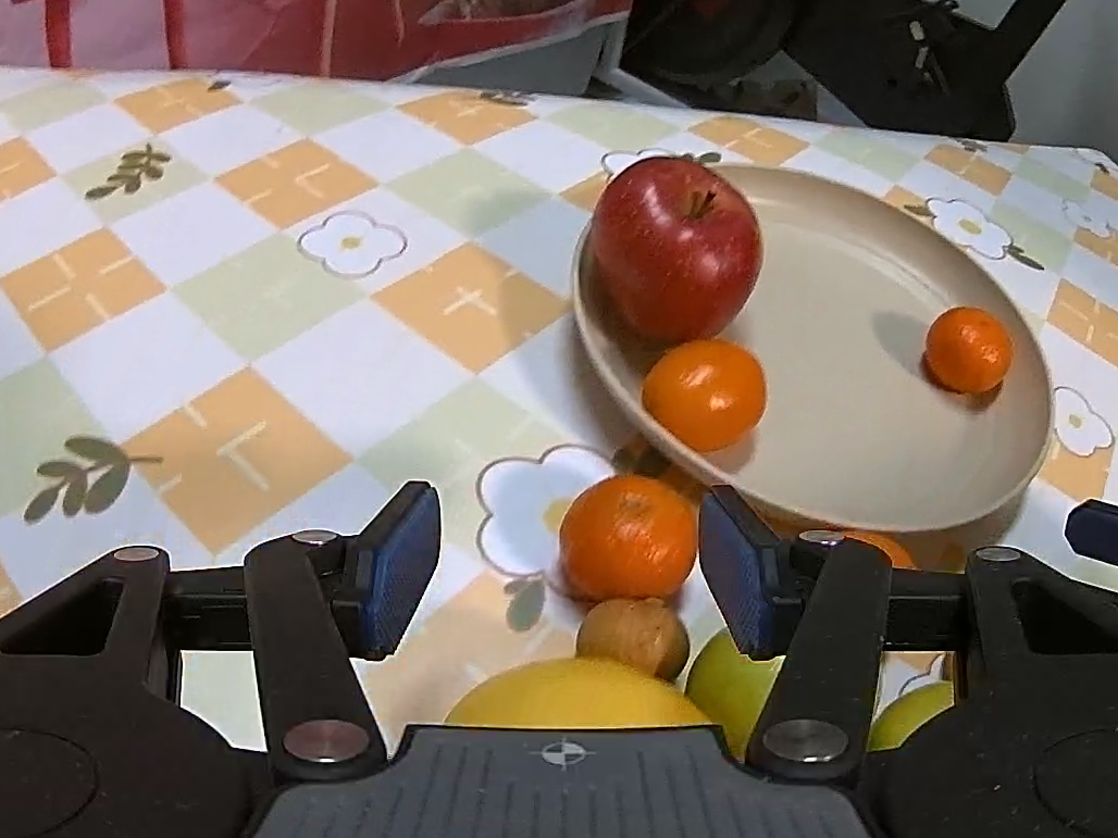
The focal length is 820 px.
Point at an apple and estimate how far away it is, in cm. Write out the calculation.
Position in the image: (675, 239)
Edges: (609, 183), (737, 312)
Span in pixels = sqrt((737 - 609)^2 + (312 - 183)^2) = 182 px
True span: about 6.2 cm
Depth = focal length * true span / span in pixels = 820 * 6.2 / 182 = 27.9 cm
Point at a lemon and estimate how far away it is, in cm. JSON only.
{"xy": [555, 690], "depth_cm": 15.3}
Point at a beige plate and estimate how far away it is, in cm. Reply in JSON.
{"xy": [856, 440], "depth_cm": 28.1}
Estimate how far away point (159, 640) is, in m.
0.075
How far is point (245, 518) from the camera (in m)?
0.224
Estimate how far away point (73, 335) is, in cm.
26.2
